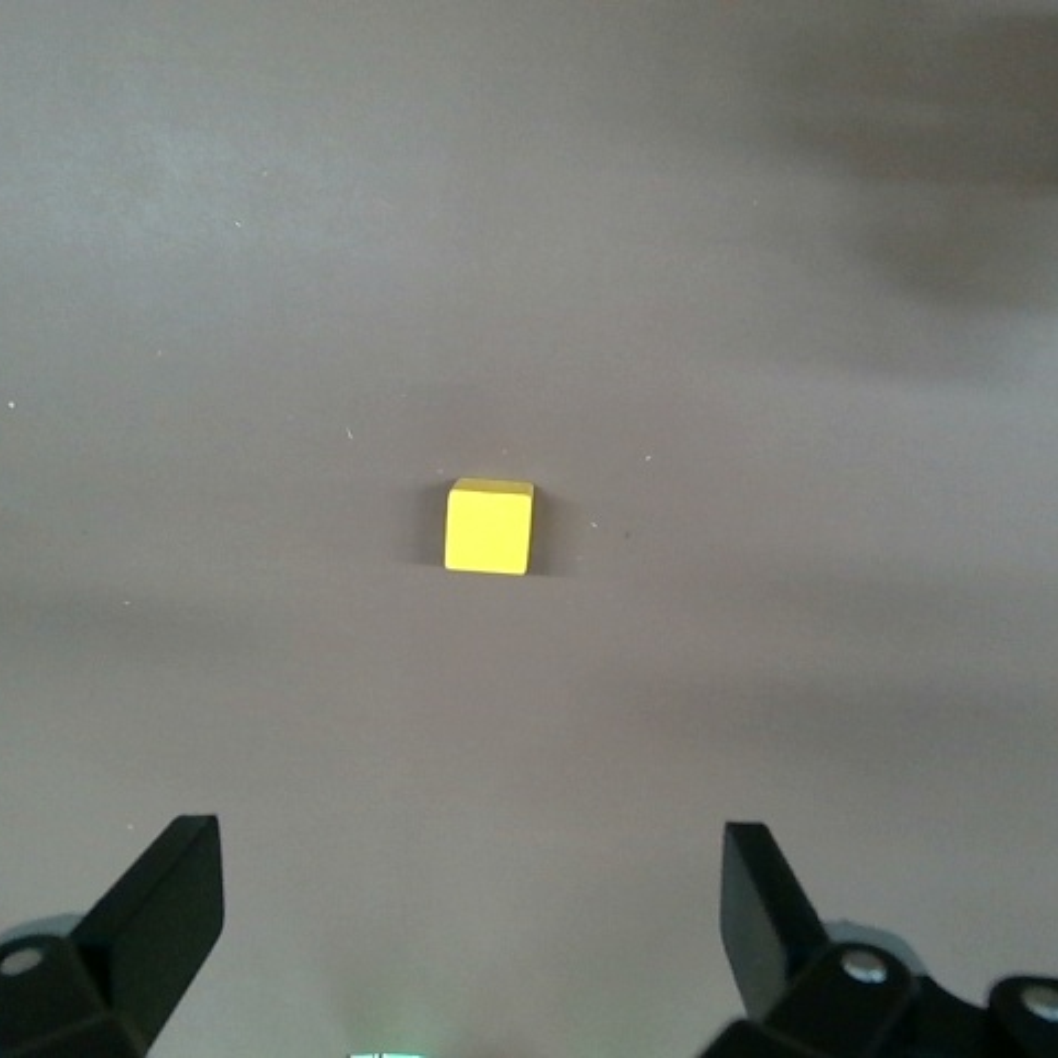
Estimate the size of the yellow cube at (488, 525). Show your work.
True size ≈ 5.6 cm
Edge pixels: (485, 574), (492, 482)
Size in the image = sqrt((492 - 485)^2 + (574 - 482)^2) = 92 px
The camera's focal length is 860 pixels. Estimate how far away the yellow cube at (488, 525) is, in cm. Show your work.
Distance from the camera = focal length * true size / size in the image = 860 * 5.6 / 92 = 52.3 cm
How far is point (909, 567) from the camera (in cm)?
56.1
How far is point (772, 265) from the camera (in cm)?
52.1
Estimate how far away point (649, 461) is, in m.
0.55
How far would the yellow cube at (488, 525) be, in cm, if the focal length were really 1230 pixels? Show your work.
Distance from the camera = focal length * true size / size in the image = 1230 * 5.6 / 92 = 74.9 cm
